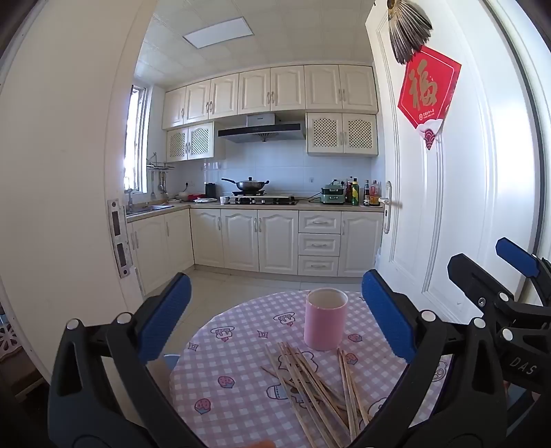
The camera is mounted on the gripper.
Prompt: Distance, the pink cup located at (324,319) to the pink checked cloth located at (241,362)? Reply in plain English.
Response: The pink cup located at (324,319) and the pink checked cloth located at (241,362) are 0.175 metres apart.

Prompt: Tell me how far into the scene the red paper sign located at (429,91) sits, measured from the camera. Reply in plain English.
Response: In camera coordinates, the red paper sign located at (429,91) has a depth of 0.478 metres.

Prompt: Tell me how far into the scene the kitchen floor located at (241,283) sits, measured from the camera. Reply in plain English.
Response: The kitchen floor located at (241,283) appears at a camera distance of 2.064 metres.

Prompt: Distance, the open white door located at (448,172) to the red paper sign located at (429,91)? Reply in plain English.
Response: The Euclidean distance from the open white door located at (448,172) to the red paper sign located at (429,91) measures 0.277 metres.

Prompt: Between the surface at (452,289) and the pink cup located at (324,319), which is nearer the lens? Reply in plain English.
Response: From the camera's viewpoint, the closer of the pink cup located at (324,319) and the surface at (452,289) is the pink cup located at (324,319).

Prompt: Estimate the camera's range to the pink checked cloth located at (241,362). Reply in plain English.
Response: The camera's distance to the pink checked cloth located at (241,362) comes out to 0.318 metres.

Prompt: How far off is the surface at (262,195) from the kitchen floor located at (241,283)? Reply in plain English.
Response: The kitchen floor located at (241,283) and the surface at (262,195) are 0.971 metres apart.

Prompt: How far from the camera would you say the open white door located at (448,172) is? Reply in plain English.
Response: The open white door located at (448,172) is at a depth of 0.476 metres.

